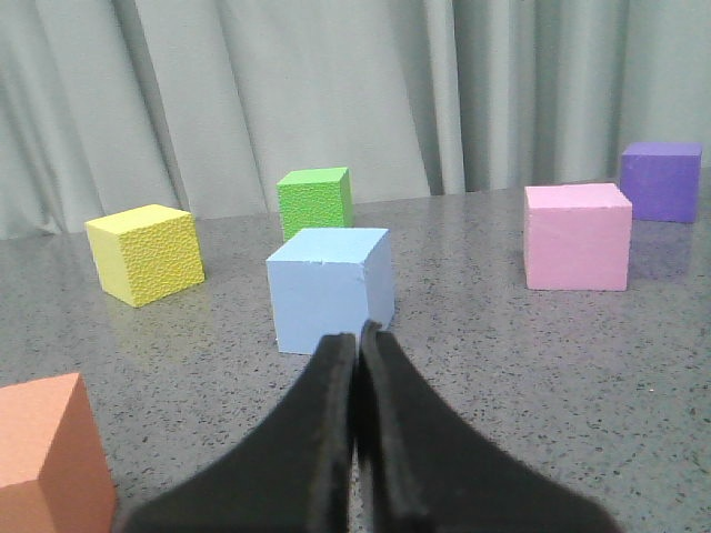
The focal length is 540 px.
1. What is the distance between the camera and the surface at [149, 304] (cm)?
That's 41.9cm.
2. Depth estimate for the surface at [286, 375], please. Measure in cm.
I'd estimate 30.5cm.
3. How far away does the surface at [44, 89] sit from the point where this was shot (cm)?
59.3cm.
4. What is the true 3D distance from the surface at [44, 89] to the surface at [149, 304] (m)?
About 0.327m apart.
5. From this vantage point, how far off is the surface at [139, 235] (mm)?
Its depth is about 406mm.
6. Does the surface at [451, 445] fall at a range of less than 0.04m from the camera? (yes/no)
No
